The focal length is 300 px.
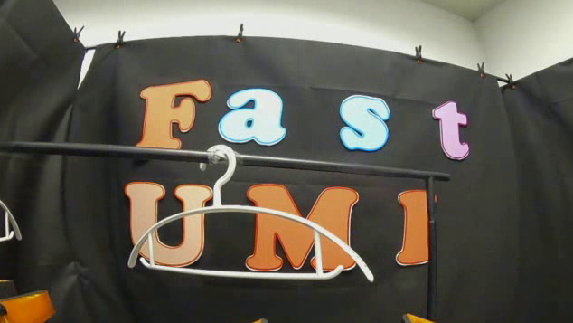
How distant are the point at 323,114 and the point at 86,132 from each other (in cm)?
92.7

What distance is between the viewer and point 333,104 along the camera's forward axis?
1105 mm

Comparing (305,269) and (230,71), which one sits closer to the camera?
(305,269)

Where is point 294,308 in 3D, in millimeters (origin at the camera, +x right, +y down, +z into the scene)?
(11, 550, 854)

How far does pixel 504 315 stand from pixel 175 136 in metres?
1.665

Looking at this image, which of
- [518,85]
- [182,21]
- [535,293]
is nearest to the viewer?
[535,293]

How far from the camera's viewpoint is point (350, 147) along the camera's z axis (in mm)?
1047

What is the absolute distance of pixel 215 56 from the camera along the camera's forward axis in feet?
3.689

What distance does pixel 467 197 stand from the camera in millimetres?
1022

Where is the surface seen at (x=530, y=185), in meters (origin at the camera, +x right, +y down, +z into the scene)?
(1.154, 0.106, 1.016)

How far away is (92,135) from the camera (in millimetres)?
933

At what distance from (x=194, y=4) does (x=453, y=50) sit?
211.4 cm

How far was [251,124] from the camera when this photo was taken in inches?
41.76

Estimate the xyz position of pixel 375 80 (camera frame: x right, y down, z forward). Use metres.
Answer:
(0.372, -0.406, 1.168)

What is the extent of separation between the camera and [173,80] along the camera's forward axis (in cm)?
106.7

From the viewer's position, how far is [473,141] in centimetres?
111.0

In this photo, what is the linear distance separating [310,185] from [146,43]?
102.8 centimetres

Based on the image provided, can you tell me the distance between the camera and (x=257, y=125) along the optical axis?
41.72 inches

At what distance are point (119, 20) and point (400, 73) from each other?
1.762 meters

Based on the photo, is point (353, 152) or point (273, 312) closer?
point (273, 312)

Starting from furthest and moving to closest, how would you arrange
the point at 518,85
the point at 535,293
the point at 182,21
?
the point at 182,21 > the point at 518,85 > the point at 535,293

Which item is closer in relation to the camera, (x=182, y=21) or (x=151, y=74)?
(x=151, y=74)

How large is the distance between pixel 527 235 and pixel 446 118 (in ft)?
2.481
